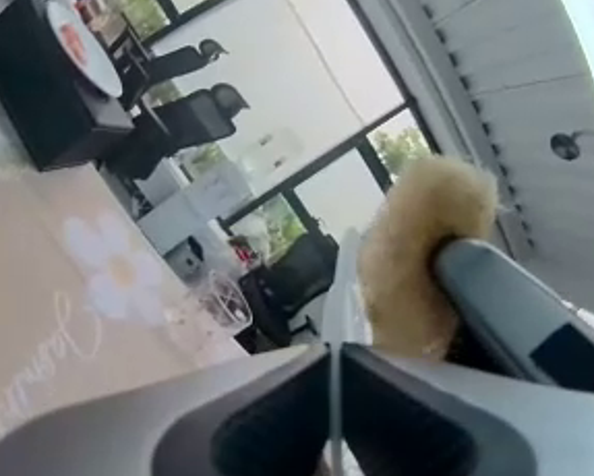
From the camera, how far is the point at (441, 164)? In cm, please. 12.6
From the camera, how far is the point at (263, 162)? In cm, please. 212.4
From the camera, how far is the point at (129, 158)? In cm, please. 139.2
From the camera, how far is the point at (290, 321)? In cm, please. 242.6
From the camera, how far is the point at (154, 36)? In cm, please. 217.7
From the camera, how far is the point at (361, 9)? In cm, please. 234.3
